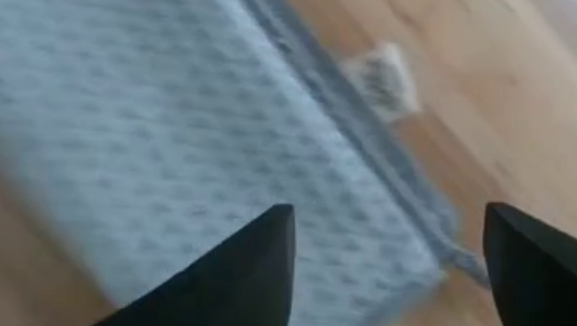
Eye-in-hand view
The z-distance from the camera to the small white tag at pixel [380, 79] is 17.8 centimeters.
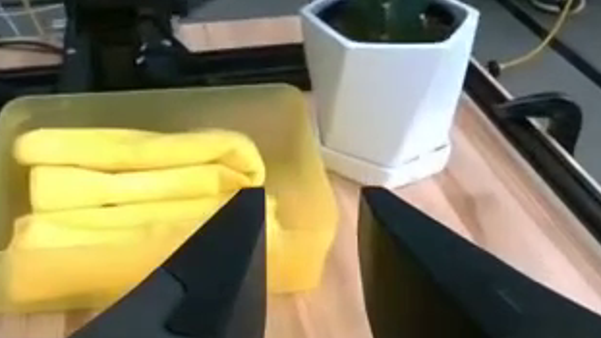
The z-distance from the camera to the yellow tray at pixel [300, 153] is 52.4 centimeters.
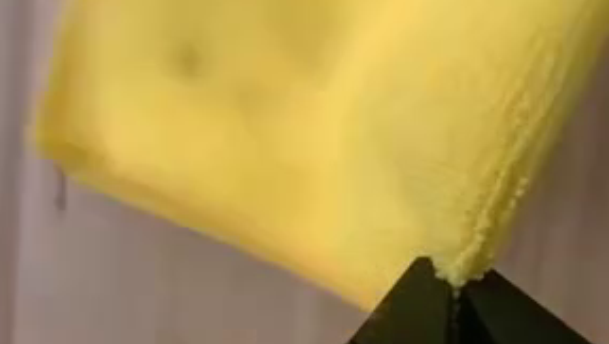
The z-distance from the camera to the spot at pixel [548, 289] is 16.7 centimeters.
